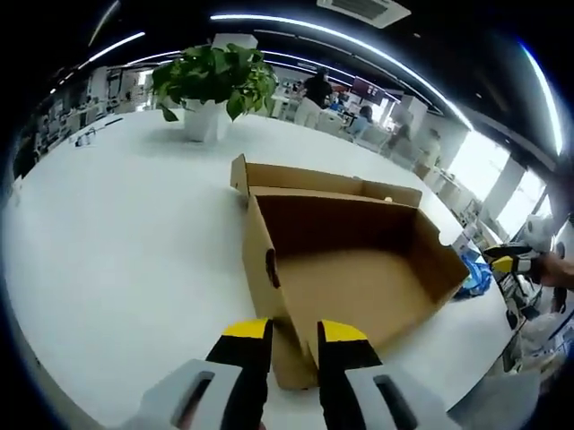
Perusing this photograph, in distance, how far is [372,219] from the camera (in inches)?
9.88

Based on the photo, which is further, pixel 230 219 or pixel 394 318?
pixel 230 219

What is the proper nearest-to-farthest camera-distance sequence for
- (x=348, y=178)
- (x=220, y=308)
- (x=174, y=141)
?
1. (x=220, y=308)
2. (x=348, y=178)
3. (x=174, y=141)

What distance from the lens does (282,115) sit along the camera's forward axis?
260.5cm

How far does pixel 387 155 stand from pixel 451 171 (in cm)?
250.9

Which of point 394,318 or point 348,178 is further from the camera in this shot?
point 348,178

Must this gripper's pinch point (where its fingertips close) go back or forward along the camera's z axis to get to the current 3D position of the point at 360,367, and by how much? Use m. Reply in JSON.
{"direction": "back", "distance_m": 0.064}

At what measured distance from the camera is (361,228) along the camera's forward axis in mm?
252

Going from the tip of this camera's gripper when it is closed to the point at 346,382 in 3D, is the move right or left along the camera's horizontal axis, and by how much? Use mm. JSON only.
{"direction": "right", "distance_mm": 22}

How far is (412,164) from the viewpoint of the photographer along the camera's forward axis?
2.46 meters

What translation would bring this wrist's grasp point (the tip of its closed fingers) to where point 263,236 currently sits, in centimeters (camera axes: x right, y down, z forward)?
(-2.0, -4.9, 0.4)

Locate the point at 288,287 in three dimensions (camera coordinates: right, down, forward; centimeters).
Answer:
(-0.8, 5.6, 19.1)

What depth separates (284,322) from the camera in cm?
10.5

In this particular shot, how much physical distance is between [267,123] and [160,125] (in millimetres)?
482

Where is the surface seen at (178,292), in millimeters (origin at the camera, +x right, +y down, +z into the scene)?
(-121, 61, 163)

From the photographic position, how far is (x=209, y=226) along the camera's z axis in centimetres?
24.0

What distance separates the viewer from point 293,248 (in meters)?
0.22

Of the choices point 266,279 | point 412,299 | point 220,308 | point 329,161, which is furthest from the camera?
point 329,161

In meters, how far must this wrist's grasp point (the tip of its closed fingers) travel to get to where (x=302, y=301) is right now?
0.06

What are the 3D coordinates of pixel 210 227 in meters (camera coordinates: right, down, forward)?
(-0.116, -0.008, 0.239)

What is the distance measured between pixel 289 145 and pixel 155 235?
0.51 meters

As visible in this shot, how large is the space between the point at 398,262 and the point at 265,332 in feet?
0.90

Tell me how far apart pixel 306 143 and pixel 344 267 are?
56.9 centimetres

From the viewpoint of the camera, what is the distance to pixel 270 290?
12.5cm

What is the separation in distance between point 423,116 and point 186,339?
6.19 m

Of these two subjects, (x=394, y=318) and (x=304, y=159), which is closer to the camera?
(x=394, y=318)

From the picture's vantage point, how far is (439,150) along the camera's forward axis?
7.540 ft
